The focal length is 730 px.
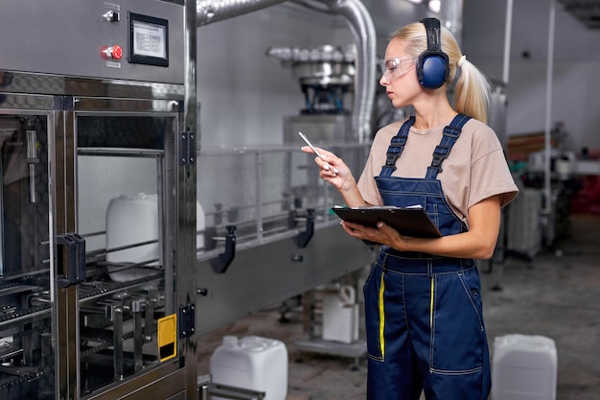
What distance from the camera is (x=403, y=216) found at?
128 centimetres

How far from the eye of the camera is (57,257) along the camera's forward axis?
1347mm

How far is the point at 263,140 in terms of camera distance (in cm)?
676

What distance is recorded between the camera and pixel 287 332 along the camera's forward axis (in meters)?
4.03

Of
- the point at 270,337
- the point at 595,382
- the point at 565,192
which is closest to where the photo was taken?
the point at 595,382

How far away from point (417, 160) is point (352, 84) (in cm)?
368

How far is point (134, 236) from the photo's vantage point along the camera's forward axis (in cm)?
188

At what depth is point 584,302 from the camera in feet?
15.6

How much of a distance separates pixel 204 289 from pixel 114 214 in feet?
1.13

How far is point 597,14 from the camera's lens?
297 inches

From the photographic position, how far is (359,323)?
4109 mm

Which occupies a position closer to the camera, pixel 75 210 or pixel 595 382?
pixel 75 210

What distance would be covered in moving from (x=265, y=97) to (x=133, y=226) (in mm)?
5066

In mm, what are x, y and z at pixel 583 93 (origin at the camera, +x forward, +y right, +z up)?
(9672, 3768, 1415)

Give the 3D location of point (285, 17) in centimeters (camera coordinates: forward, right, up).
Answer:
(704, -14, 176)

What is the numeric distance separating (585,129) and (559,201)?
277 centimetres

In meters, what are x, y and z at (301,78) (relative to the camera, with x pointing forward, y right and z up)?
(5.02, 0.01, 0.84)

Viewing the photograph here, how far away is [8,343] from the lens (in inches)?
54.9

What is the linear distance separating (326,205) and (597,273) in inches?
136

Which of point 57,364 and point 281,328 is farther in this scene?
point 281,328

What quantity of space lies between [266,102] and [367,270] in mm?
2926

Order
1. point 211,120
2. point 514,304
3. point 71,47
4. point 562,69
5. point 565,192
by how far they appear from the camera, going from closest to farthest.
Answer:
point 71,47 → point 514,304 → point 211,120 → point 565,192 → point 562,69

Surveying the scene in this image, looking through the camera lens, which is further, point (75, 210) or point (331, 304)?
point (331, 304)
